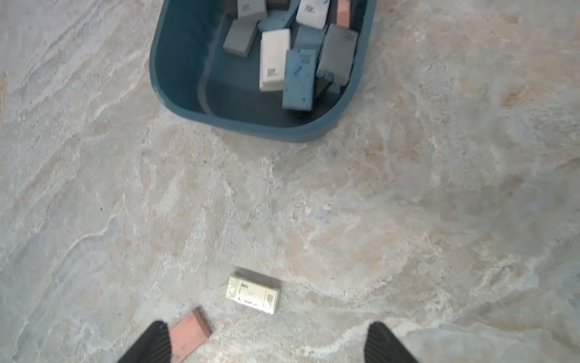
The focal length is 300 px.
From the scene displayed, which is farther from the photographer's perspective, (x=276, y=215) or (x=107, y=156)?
(x=107, y=156)

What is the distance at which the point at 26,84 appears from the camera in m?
0.33

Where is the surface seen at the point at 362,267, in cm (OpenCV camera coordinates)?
(5.5, 6.3, 24.7)

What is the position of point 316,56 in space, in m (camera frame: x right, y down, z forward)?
(0.020, -0.093, 0.239)

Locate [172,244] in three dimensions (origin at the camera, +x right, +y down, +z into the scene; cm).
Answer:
(-10.9, 5.4, 27.5)

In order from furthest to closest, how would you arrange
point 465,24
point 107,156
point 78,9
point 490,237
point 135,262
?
point 78,9 → point 107,156 → point 135,262 → point 465,24 → point 490,237

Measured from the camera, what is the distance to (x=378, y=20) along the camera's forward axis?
27.2 cm

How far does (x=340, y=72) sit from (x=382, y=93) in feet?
0.16

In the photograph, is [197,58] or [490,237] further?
[197,58]

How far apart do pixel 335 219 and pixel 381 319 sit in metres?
0.08

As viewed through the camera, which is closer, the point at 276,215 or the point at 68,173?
the point at 276,215

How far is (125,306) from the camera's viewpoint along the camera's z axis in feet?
0.90

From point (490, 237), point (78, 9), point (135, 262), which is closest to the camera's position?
point (490, 237)

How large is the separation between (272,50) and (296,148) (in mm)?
82

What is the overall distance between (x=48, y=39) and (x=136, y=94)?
152 mm

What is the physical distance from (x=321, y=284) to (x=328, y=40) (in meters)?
0.18

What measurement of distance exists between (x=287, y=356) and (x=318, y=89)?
201 millimetres

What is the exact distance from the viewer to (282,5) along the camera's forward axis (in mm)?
266

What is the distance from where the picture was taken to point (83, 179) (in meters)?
0.30

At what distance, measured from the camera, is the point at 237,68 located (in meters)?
0.28

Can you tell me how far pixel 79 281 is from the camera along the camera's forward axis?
287 millimetres

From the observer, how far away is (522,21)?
0.25 metres

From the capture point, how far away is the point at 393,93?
261 millimetres
